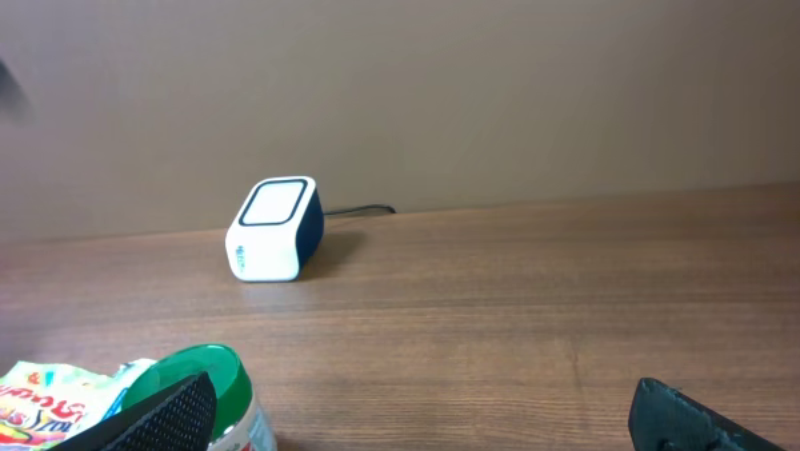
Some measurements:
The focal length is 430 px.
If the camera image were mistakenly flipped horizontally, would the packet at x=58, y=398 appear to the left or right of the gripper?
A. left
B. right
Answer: B
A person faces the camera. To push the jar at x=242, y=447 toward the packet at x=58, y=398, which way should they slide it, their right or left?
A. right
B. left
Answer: A
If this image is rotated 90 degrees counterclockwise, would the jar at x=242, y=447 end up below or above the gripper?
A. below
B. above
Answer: A
